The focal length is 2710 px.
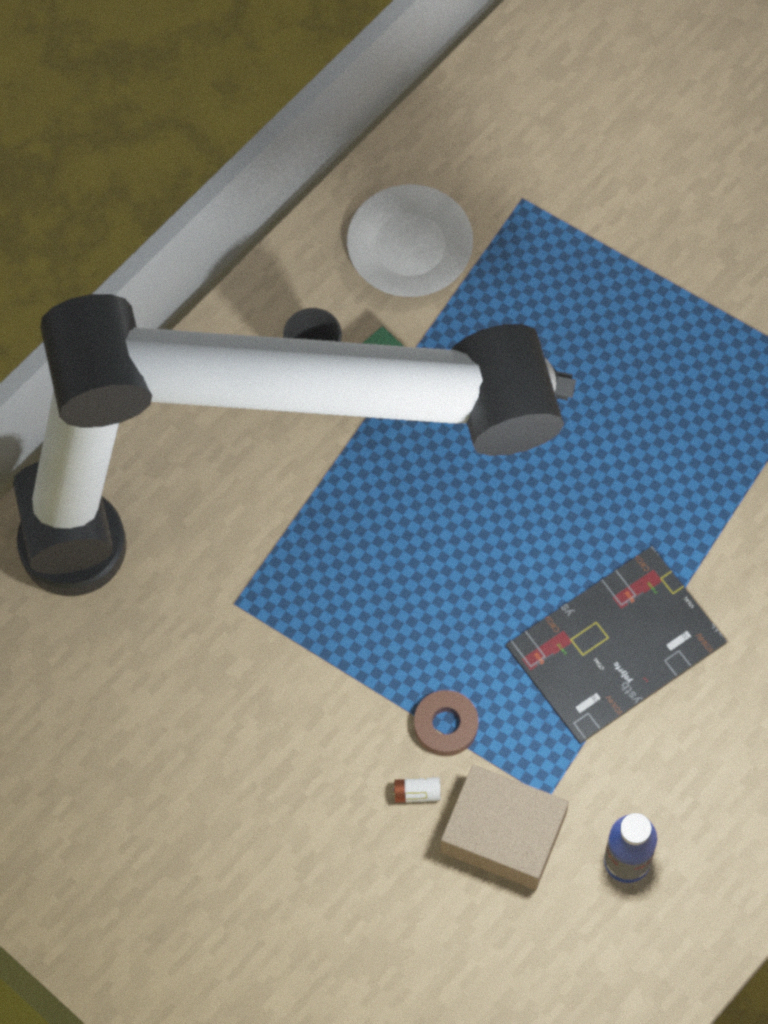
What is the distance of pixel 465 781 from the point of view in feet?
9.645

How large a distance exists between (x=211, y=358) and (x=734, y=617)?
2.449ft

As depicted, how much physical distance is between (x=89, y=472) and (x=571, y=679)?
0.596 m

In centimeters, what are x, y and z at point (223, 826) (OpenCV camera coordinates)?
(-17.6, 34.6, 298.1)

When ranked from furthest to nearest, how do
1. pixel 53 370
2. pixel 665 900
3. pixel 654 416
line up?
pixel 654 416 > pixel 665 900 > pixel 53 370

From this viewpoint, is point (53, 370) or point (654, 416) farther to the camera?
point (654, 416)

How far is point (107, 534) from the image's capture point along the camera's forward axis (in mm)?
2990

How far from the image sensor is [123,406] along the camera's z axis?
2670 mm

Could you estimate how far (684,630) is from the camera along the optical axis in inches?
119.84

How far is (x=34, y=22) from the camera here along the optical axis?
4.321m

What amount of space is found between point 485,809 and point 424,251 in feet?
2.311

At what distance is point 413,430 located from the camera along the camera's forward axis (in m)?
3.150

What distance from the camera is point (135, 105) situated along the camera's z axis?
426.2cm

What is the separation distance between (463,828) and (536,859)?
85 millimetres

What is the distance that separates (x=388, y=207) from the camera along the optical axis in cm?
324.9

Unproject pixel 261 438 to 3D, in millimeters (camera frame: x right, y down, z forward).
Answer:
(-142, -85, 3152)

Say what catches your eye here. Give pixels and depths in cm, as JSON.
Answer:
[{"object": "bottle", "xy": [630, 848], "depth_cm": 285.1}, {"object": "book", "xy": [616, 645], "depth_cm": 303.9}]

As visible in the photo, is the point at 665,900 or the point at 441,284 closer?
the point at 665,900
